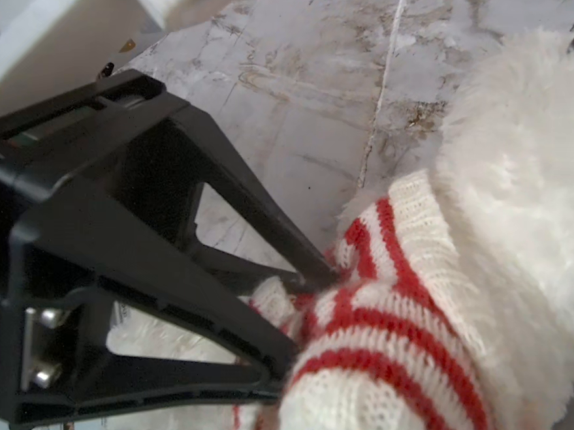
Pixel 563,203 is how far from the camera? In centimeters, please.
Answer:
approx. 11.4cm
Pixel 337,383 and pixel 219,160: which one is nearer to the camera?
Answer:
pixel 337,383
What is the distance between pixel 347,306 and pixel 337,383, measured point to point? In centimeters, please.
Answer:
approx. 2.8cm
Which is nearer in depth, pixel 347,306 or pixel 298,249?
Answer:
pixel 347,306
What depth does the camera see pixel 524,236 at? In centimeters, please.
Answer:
approx. 12.0cm
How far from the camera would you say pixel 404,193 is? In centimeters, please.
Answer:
approx. 14.9cm
